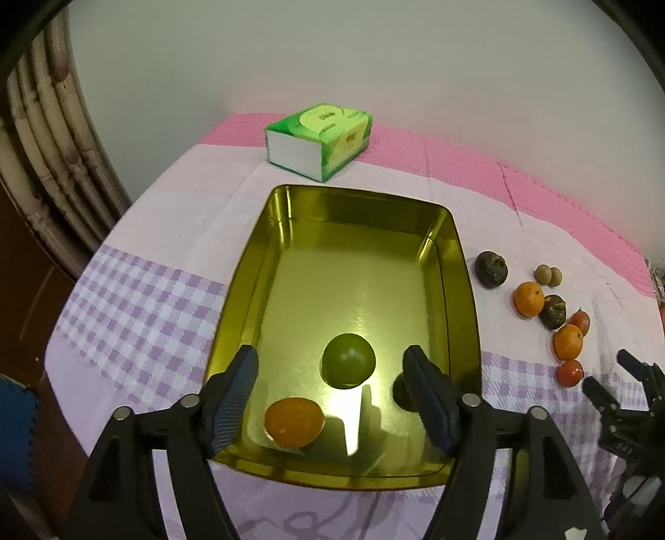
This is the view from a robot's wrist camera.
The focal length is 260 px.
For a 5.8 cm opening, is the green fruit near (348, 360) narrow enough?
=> Yes
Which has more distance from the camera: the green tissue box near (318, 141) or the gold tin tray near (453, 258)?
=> The farther one is the green tissue box.
